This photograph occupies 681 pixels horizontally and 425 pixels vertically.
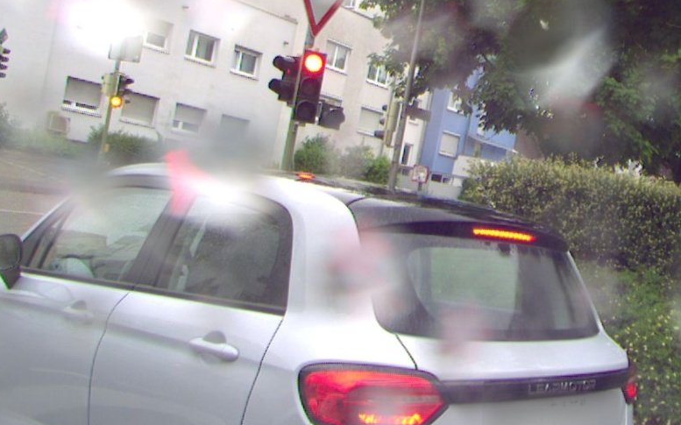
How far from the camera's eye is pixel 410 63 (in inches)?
665

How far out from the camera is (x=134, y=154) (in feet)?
117

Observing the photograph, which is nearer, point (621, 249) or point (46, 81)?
point (621, 249)

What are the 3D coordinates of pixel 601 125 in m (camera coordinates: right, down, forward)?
(5.33, -1.71, 17.03)

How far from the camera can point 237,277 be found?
322cm

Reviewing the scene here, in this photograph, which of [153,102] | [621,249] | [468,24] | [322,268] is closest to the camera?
[322,268]

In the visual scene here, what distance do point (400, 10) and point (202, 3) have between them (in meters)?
25.8

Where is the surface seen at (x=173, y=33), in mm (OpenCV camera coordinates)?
(-7198, -7688, 40522)

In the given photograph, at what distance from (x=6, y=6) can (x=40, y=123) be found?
4.55 m

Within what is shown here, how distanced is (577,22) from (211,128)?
34876mm

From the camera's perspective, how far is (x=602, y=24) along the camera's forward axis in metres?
8.51

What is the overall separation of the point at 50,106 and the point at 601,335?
1434 inches

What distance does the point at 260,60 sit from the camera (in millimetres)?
44439

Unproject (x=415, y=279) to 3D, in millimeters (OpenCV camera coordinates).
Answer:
(224, 184, 2501)

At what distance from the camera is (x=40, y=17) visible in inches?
1406

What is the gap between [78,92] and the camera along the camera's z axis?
3812 centimetres

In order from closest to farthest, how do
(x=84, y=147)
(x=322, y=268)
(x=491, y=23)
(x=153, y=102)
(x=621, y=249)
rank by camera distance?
(x=322, y=268)
(x=621, y=249)
(x=491, y=23)
(x=84, y=147)
(x=153, y=102)

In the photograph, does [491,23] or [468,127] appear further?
[468,127]

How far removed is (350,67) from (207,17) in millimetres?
8751

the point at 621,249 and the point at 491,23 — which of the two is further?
the point at 491,23

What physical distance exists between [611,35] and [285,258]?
667 cm

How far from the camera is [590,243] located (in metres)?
9.66

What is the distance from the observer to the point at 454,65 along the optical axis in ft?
58.4
